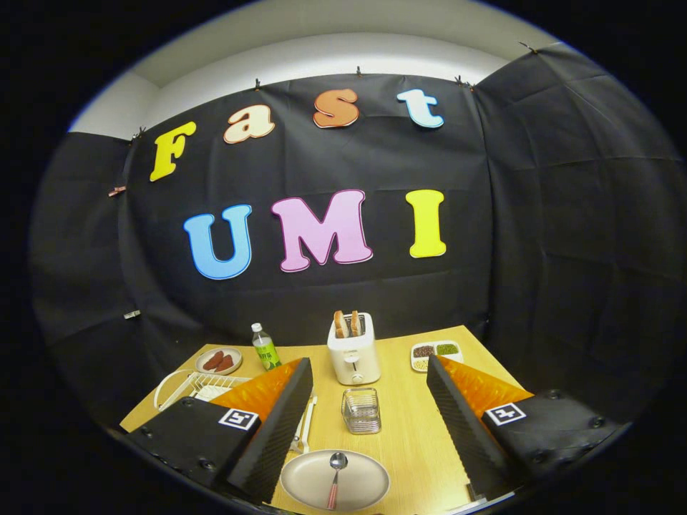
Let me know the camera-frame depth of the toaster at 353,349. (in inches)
20.5
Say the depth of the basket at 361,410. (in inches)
16.1
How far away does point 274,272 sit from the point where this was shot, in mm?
865
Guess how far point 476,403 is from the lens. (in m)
0.071
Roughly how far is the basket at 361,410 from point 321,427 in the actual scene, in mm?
106
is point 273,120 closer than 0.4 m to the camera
no
